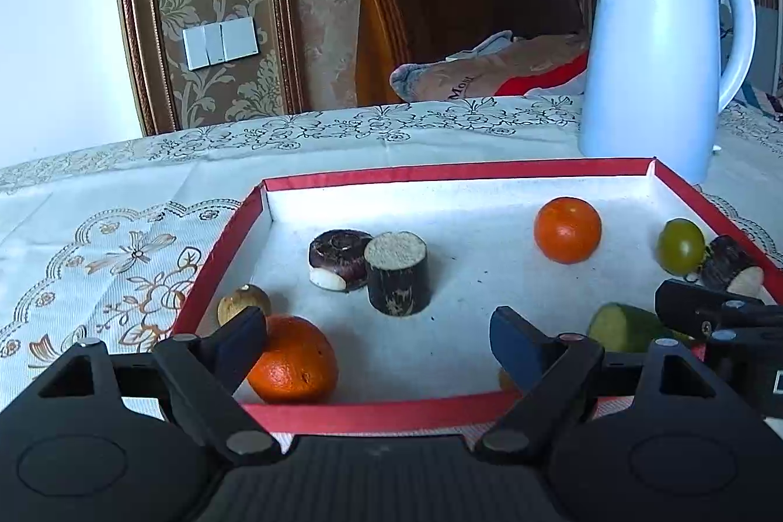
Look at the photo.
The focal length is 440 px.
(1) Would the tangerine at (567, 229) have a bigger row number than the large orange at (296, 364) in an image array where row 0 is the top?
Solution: no
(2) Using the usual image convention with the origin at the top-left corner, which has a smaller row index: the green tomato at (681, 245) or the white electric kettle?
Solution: the white electric kettle
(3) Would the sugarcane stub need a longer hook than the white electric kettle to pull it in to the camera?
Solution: no
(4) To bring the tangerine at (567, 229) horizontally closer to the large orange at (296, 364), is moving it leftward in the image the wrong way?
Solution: no
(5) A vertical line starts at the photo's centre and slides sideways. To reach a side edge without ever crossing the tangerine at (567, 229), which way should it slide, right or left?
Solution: left
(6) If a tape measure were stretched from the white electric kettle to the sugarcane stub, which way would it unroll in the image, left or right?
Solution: left
